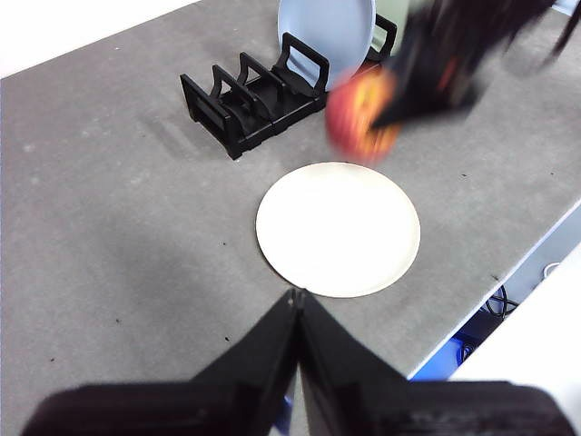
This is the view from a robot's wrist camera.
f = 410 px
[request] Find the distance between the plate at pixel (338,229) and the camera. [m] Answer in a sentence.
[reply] The camera sees the plate at pixel (338,229) at a depth of 0.518 m.
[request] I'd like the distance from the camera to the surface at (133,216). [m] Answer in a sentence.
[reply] The camera sees the surface at (133,216) at a depth of 0.539 m.
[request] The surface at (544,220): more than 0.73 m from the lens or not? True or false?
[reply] false
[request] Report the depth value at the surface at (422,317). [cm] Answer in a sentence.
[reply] From where the picture was taken, the surface at (422,317) is about 45.9 cm away.
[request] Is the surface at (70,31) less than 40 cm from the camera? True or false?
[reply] false
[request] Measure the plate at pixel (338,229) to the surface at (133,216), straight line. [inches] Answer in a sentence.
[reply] The actual distance between the plate at pixel (338,229) and the surface at (133,216) is close to 10.5 in.
